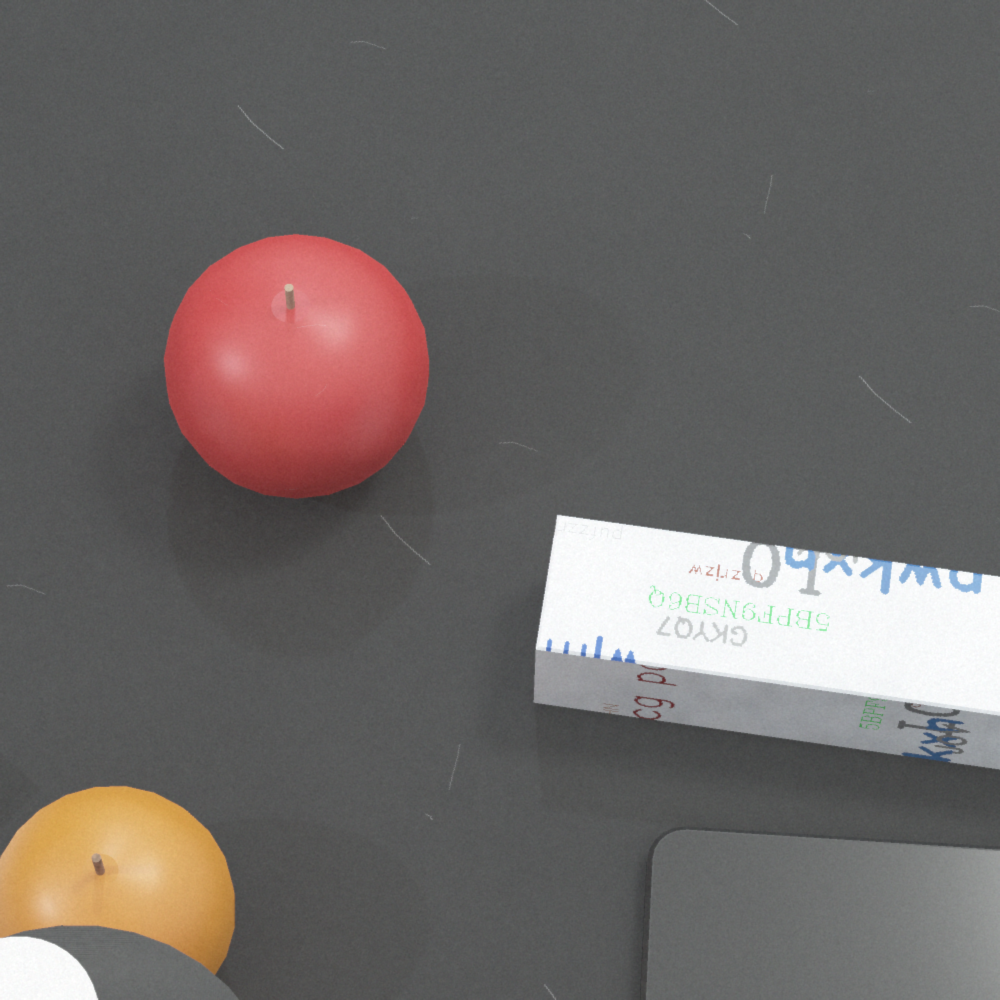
Prompt: Estimate the camera's range to the spot at (796, 873). Report lengths in cm. No need to be exact.
Response: 90 cm

Prompt: How far from the camera would you say the spot at (208, 85) is? Report lengths in cm. No need to be exact.
Response: 102 cm

Prompt: What depth would a depth sensor at the camera report for the spot at (969, 853)? Report lengths in cm. No need to be exact.
Response: 90 cm

Prompt: i need the depth for the spot at (670, 914)
Report lengths in cm. No need to be exact.
Response: 89 cm

